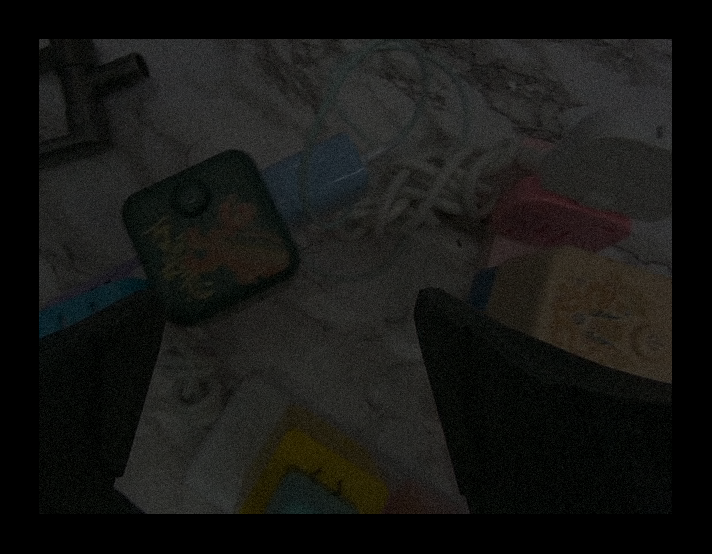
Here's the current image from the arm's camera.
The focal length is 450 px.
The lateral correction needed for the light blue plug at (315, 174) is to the right.
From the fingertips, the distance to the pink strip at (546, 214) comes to 7 inches.
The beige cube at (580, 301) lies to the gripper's right.
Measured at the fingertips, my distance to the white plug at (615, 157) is 6 inches.
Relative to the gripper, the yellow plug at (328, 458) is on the right.
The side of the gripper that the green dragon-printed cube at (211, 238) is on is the left.
